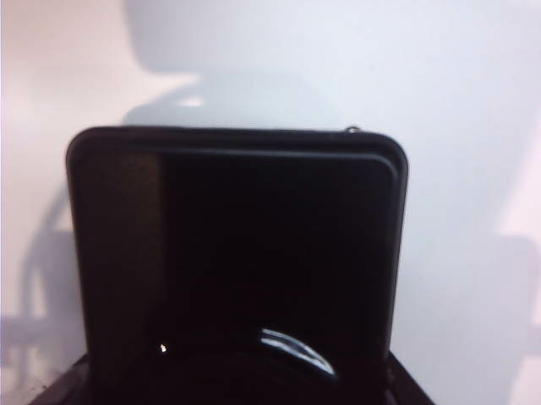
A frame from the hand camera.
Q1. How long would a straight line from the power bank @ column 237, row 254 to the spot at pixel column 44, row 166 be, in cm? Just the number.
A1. 6.2

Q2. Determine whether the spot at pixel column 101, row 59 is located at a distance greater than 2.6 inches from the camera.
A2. Yes.

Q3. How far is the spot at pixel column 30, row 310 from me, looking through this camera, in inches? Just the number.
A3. 4.5

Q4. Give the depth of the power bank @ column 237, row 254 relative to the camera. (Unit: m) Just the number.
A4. 0.077

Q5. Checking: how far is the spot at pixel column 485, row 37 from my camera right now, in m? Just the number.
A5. 0.091

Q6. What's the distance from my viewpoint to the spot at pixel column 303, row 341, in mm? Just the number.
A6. 80

